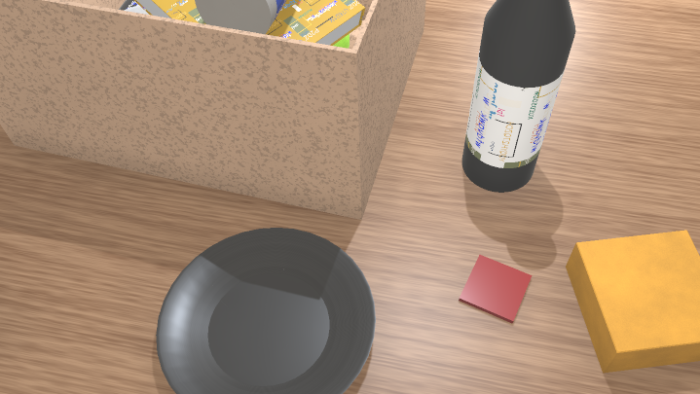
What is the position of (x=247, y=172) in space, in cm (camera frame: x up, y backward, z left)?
(2.4, -66.1, 10.1)

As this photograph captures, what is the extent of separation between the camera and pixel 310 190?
2.149ft

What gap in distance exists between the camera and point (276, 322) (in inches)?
23.80

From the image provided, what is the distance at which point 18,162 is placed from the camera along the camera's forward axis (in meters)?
0.73

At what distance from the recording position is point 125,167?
2.358ft

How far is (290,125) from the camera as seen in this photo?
58.4cm

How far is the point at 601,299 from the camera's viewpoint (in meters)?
0.56

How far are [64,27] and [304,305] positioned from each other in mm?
317

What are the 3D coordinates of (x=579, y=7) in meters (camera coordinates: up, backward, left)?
(0.246, -0.857, -0.297)

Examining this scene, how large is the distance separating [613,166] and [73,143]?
571mm

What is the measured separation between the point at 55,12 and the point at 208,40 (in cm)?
13.6

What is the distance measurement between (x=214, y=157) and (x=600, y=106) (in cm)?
43.3

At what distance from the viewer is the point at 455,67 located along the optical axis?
79.8cm

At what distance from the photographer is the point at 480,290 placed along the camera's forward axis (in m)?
0.61

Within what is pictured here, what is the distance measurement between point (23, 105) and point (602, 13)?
0.69 m

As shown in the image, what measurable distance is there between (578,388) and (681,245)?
0.522 ft

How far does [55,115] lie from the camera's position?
67.4cm

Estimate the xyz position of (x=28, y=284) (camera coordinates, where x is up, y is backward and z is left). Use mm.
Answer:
(-83, -641, 306)
